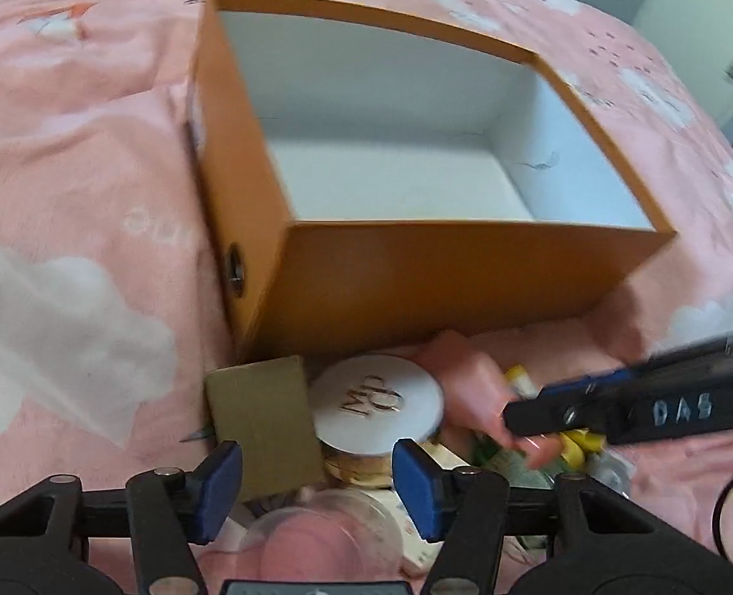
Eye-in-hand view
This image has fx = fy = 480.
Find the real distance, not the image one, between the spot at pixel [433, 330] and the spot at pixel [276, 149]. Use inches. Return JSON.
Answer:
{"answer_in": 7.2}
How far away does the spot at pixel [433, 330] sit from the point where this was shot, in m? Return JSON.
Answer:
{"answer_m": 0.282}
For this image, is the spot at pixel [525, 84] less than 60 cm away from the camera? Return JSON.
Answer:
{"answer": true}
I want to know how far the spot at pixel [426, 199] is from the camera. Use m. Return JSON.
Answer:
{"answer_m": 0.378}
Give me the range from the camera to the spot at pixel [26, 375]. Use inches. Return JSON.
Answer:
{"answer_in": 5.5}
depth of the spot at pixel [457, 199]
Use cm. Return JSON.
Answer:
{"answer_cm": 39.4}
